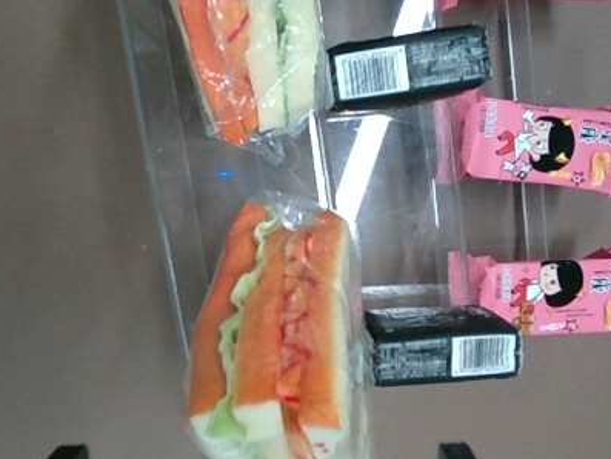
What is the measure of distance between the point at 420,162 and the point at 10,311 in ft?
0.976

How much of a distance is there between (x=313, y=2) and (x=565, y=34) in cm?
28.4

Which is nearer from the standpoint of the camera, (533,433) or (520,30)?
(520,30)

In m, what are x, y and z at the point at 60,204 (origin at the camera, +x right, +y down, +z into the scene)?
(-0.162, -0.017, 0.393)

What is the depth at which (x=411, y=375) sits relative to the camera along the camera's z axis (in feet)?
0.933

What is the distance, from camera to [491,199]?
16.94 inches

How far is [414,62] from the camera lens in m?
0.266

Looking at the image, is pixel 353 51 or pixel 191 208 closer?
pixel 353 51

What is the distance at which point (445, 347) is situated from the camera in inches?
11.21

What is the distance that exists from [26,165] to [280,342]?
28.3 centimetres

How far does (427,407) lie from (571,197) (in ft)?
0.623

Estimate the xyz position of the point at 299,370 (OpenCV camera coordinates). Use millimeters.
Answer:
(-2, 40, 168)

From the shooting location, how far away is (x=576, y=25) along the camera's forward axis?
1.387ft

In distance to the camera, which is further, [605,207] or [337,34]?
[605,207]

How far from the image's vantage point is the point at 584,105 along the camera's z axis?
43.1 centimetres

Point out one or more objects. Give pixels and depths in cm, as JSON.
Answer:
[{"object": "plastic-wrapped triangular sandwich", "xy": [277, 361], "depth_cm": 17.1}]

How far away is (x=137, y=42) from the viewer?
1.270 feet

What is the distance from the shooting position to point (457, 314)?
30.6cm
